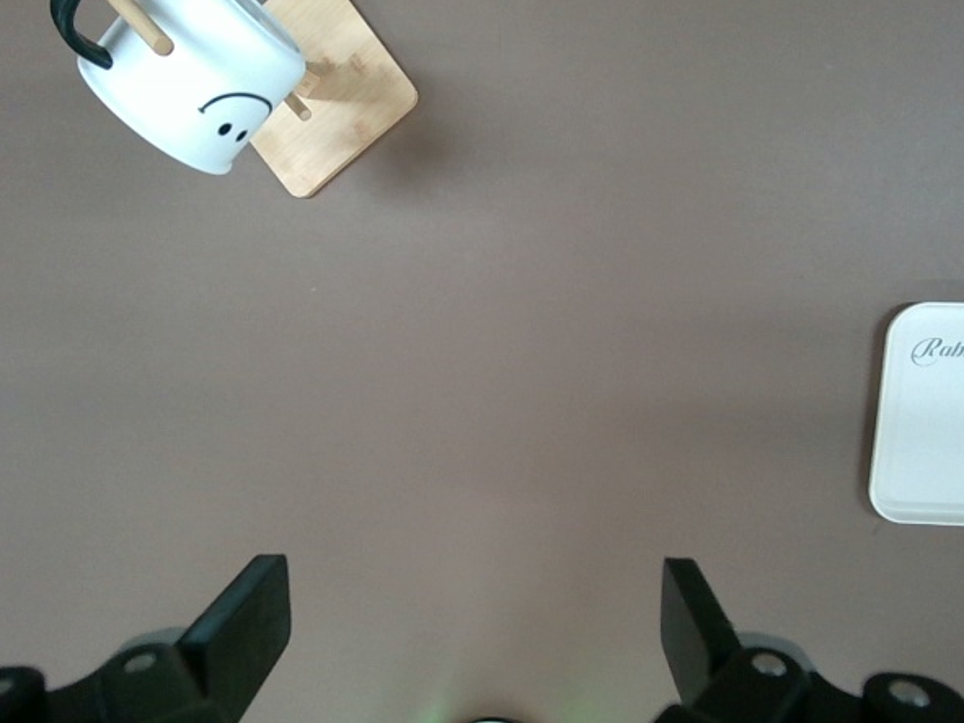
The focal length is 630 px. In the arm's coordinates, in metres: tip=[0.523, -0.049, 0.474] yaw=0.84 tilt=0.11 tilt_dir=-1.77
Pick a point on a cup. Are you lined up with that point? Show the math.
Cup: pixel (201, 100)
Going straight down, the gripper lands at: (551, 345)
Error right in the picture: about -0.168 m
Error up in the picture: about 0.171 m
Picture right, in the arm's axes = (cos(yaw), sin(yaw)) = (cos(0.84), sin(0.84)) = (0.667, 0.745)
Picture up, in the arm's axes = (-sin(yaw), cos(yaw)) = (-0.745, 0.667)
Move = error right * picture right + error up * picture up = -0.168 * (0.667, 0.745) + 0.171 * (-0.745, 0.667) = (-0.239, -0.011) m
Goal = tip + move = (0.523, -0.049) + (-0.239, -0.011) = (0.284, -0.060) m
Distance to move = sqrt((-0.239)^2 + (-0.011)^2) = 0.239 m
Lined up (within 0.02 m)? 0.239 >= 0.02, so no
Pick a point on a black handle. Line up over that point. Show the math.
Black handle: pixel (66, 2)
Going straight down, the gripper lands at: (551, 345)
Error right in the picture: about -0.221 m
Error up in the picture: about 0.215 m
Picture right, in the arm's axes = (cos(yaw), sin(yaw)) = (cos(0.84), sin(0.84)) = (0.667, 0.745)
Picture up, in the arm's axes = (-sin(yaw), cos(yaw)) = (-0.745, 0.667)
Move = error right * picture right + error up * picture up = -0.221 * (0.667, 0.745) + 0.215 * (-0.745, 0.667) = (-0.308, -0.021) m
Goal = tip + move = (0.523, -0.049) + (-0.308, -0.021) = (0.215, -0.070) m
Distance to move = sqrt((-0.308)^2 + (-0.021)^2) = 0.309 m
Already lined up (within 0.02 m)? 0.309 >= 0.02, so no
